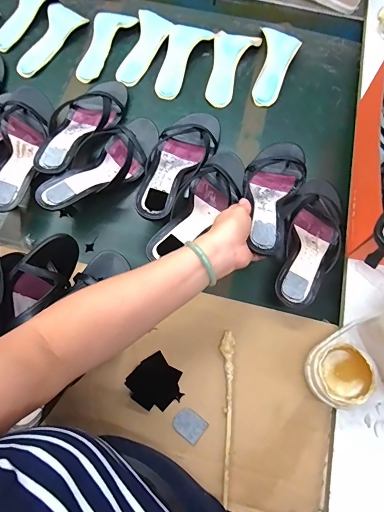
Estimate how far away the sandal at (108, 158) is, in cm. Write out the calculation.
Opposite edges: (36, 189), (157, 142)
Real size ≈ 20.7 cm
Size in the image = √((157 - 36)² + (189 - 142)²) = 130 px
Focal length ≈ 350 px
Depth = focal length · real size / size in the image = 350 · 20.7 / 130 = 55.7 cm
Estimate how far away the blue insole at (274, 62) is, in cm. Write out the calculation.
Opposite edges: (278, 30), (267, 107)
Real size ≈ 14.5 cm
Size in the image = √((278 - 267)² + (107 - 30)²) = 78 px
Depth = focal length · real size / size in the image = 350 · 14.5 / 78 = 65.1 cm
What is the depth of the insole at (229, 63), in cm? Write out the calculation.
Opposite edges: (235, 34), (222, 108)
Real size ≈ 14.1 cm
Size in the image = √((235 - 222)² + (108 - 34)²) = 75 px
Depth = focal length · real size / size in the image = 350 · 14.1 / 75 = 65.8 cm
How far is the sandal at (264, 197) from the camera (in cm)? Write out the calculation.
Opposite edges: (293, 143), (252, 252)
Real size ≈ 17.6 cm
Size in the image = √((293 - 252)² + (252 - 143)²) = 116 px
Depth = focal length · real size / size in the image = 350 · 17.6 / 116 = 53.1 cm
